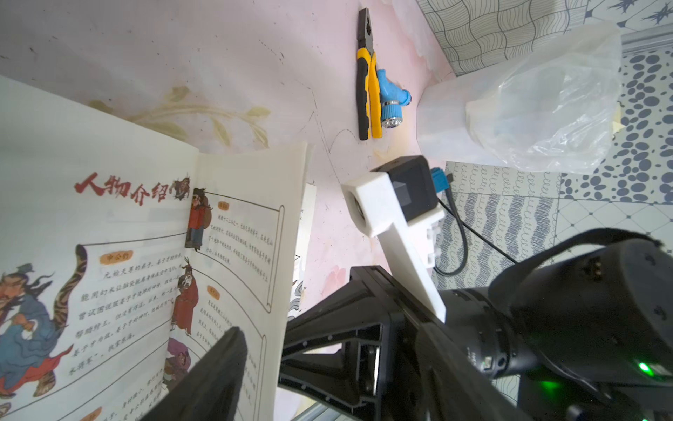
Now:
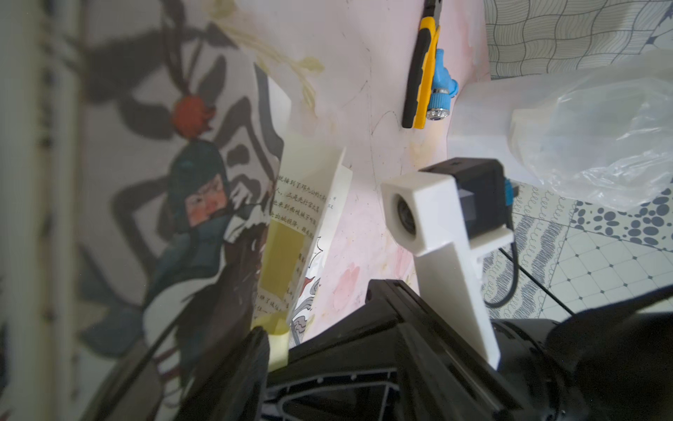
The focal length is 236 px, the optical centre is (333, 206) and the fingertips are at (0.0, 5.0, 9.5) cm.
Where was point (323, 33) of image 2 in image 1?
[265, 87]
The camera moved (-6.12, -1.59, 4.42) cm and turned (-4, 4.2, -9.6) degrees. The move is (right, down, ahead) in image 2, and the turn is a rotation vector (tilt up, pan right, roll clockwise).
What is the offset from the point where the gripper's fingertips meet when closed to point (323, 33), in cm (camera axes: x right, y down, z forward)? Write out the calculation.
Same point in image 1: (265, 87)
Lens distortion: small
Without the rotation = (265, 87) rotated by (4, -4.2, 9.6) degrees = (266, 51)
Shift in x = 266 - 323 = -57 px
Pixels from centre = 266 - 333 = -67 px
Depth = (focal length * move right - pixels from centre * move ahead) / shift = (236 * (-6.12) - (-67) * 4.42) / (-57) = (-1444.32 - (-296.14)) / (-57) = -1148.18 / (-57) = 20.1 cm
Right of the camera ~ -0.8 cm
Down from the camera ~ -13.9 cm
Offset = (right, down, depth) - fingertips = (-0.8, -13.9, 20.1) - (0.0, 5.0, 9.5) = (-0.8, -18.9, 10.6) cm
If I closed now, would that point be between the fingertips? no
